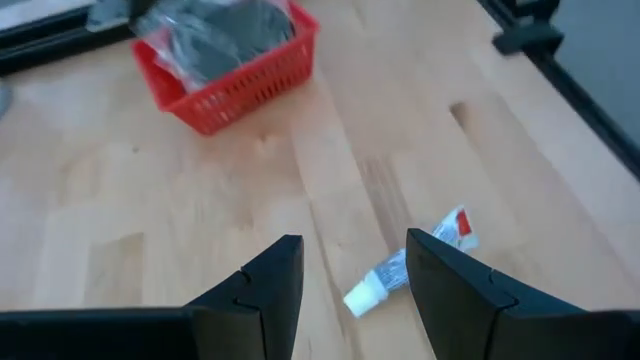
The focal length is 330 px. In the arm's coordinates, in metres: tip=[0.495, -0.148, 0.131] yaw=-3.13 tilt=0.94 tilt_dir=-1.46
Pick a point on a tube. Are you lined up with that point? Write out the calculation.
Tube: at (385, 279)
Where the gripper would land if it went straight down: (362, 313)
Gap right in the image ~ 0.015 m
Gap up in the image ~ 0.017 m
Image right, in the arm's axes = (cos(yaw), sin(yaw)) = (cos(-3.13), sin(-3.13)) = (-1.000, -0.012)
Image up, in the arm's axes = (-sin(yaw), cos(yaw)) = (0.012, -1.000)
Move = gap right * image right + gap up * image up = 0.015 * (-1.000, -0.012) + 0.017 * (0.012, -1.000) = (-0.015, -0.017) m
Goal = tip + move = (0.495, -0.148) + (-0.015, -0.017) = (0.480, -0.165) m
Distance to move = sqrt((-0.015)**2 + (-0.017)**2) = 0.023 m
Lined up (within 0.02 m)? 0.023 >= 0.02, so no
